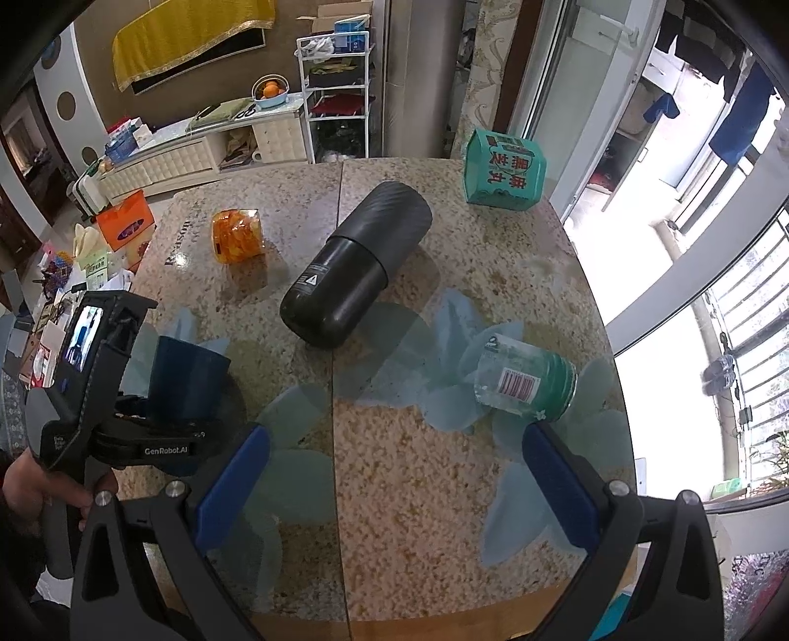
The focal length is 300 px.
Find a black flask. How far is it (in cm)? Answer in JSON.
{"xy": [327, 301], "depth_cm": 24.1}
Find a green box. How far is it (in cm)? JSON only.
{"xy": [505, 167], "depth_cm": 31.3}
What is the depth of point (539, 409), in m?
0.226
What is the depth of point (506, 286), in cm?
33.4
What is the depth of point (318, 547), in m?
0.214
